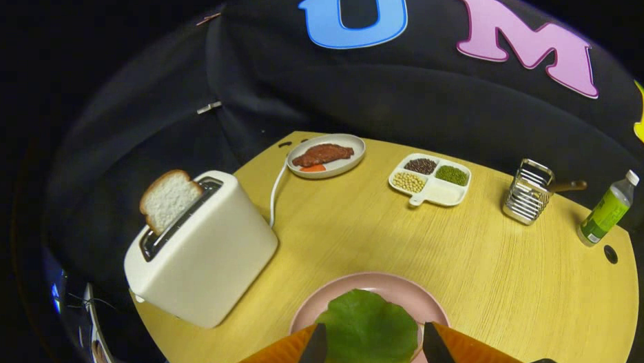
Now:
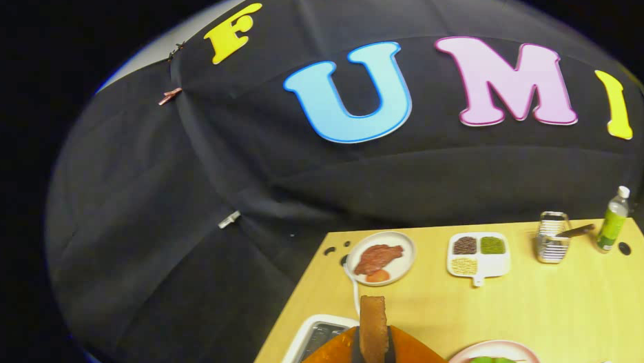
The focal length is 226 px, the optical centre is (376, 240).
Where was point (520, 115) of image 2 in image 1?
[528, 64]
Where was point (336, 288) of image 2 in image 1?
[268, 174]
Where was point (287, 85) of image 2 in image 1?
[301, 4]
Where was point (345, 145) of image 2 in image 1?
[331, 51]
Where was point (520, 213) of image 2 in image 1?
[502, 165]
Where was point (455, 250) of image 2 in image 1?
[407, 166]
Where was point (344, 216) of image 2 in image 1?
[316, 119]
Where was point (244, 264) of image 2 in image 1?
[207, 155]
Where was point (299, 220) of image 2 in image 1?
[272, 116]
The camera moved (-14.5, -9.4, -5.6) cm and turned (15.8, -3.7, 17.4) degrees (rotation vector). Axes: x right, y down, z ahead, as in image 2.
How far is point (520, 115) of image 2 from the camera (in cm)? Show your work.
Same point in image 1: (528, 64)
Lens distortion: too large to triangulate
Depth ≈ 37.9 cm
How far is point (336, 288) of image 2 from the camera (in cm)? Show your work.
Same point in image 1: (268, 174)
Lens distortion: too large to triangulate
Depth ≈ 58.8 cm
